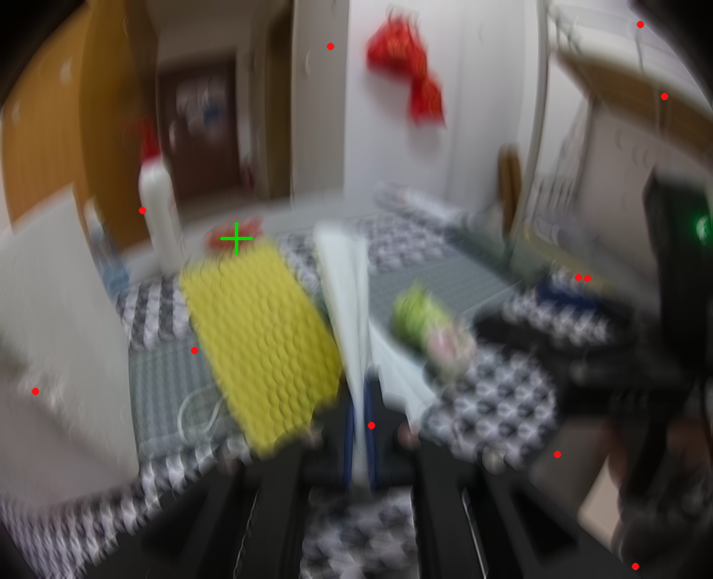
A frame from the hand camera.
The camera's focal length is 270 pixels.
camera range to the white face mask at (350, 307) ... 124mm
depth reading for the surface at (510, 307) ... 261mm
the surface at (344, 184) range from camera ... 1284mm
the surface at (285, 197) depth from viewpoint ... 2572mm
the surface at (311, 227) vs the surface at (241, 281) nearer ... the surface at (241, 281)
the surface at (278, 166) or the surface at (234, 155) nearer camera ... the surface at (278, 166)
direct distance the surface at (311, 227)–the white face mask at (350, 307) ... 305mm
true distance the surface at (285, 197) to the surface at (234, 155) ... 1293mm
